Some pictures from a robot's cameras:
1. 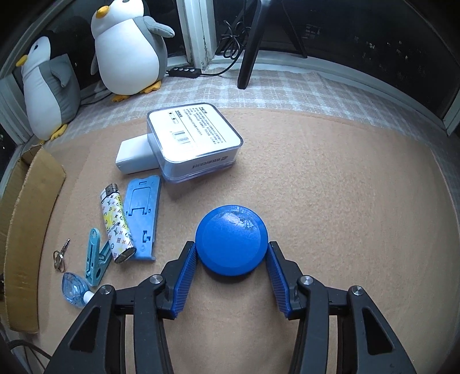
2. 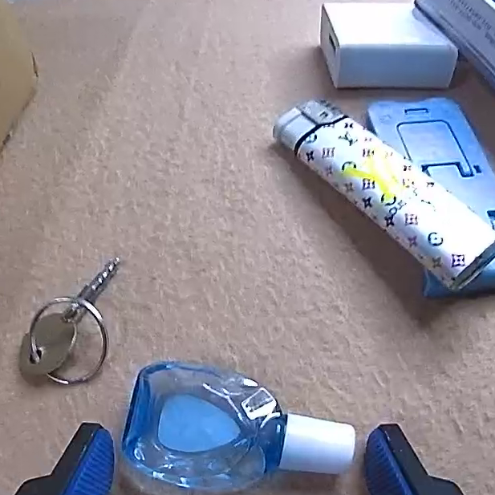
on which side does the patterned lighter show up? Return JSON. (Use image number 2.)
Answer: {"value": "right"}
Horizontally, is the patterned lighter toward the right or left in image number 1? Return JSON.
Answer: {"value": "left"}
